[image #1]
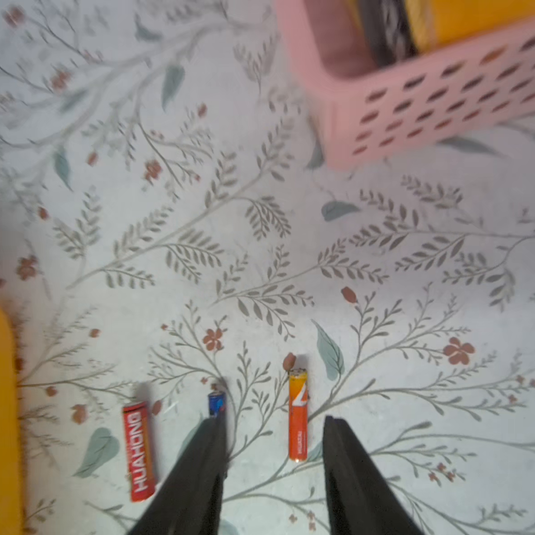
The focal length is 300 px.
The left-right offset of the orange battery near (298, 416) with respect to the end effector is 1.3 centimeters right.
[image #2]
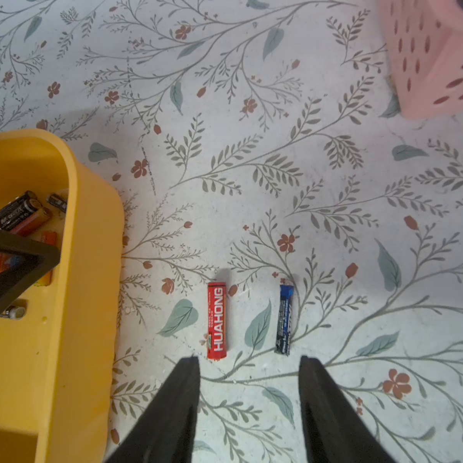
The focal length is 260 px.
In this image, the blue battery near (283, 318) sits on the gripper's right.
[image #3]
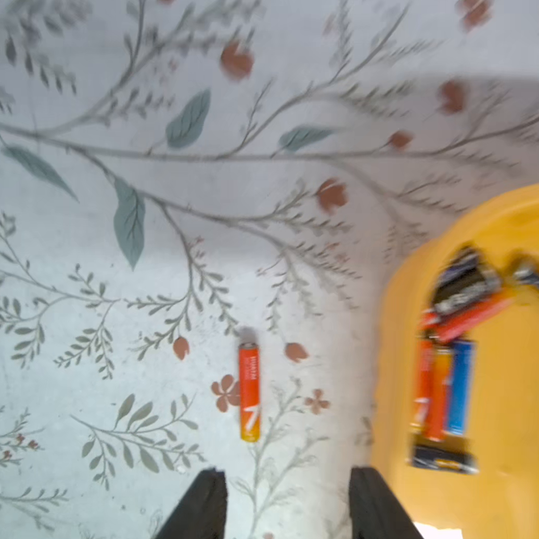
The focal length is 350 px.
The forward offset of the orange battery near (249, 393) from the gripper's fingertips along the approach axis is 6.5 centimeters.
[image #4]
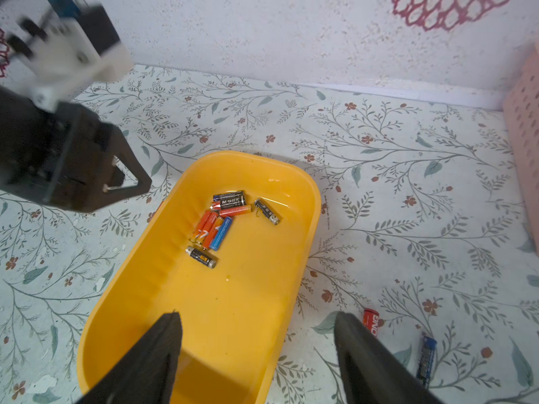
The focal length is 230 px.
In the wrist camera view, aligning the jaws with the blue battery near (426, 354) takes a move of 14.8 centimeters right and 11.5 centimeters down.
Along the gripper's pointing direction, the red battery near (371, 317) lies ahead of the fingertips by 8.4 centimeters.
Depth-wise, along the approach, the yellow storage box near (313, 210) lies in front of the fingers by 14.3 centimeters.
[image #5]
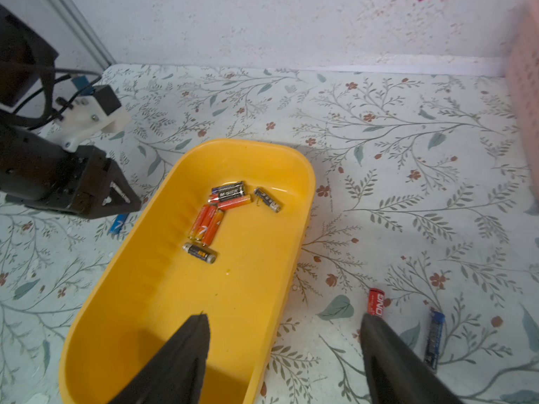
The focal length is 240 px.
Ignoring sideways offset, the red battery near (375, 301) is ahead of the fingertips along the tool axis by 8.6 centimeters.
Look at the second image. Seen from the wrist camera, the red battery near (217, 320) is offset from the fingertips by 2.2 centimeters left.
